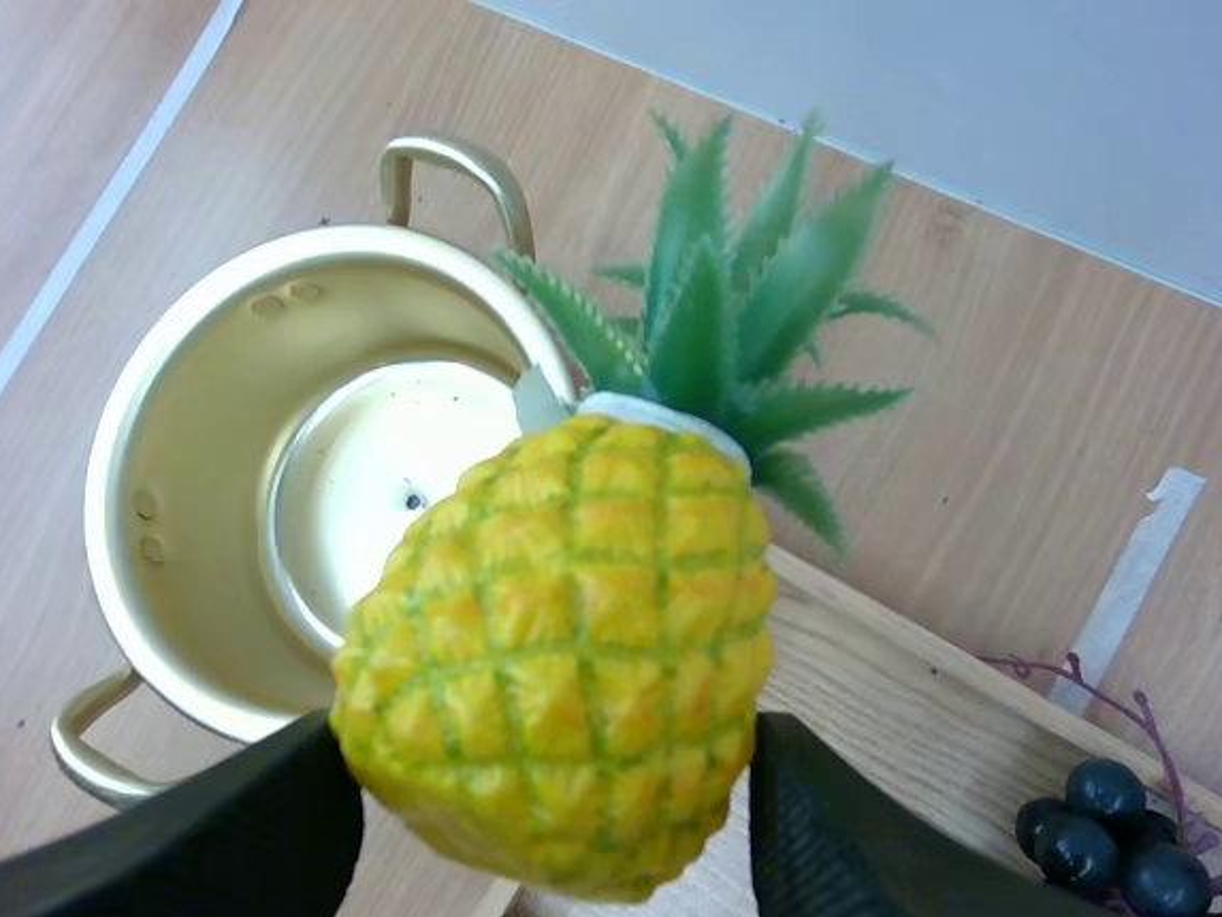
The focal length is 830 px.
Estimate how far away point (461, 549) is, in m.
0.103
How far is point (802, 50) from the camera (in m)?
0.277
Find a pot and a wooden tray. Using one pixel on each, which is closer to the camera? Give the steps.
Pot: pixel (312, 395), depth: about 32.5 cm
Wooden tray: pixel (956, 741), depth: about 26.6 cm
Comparison: 26.6 < 32.5
Closer to the camera: wooden tray
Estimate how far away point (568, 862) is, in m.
0.099
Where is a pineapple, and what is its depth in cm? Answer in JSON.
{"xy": [553, 660], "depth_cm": 9.5}
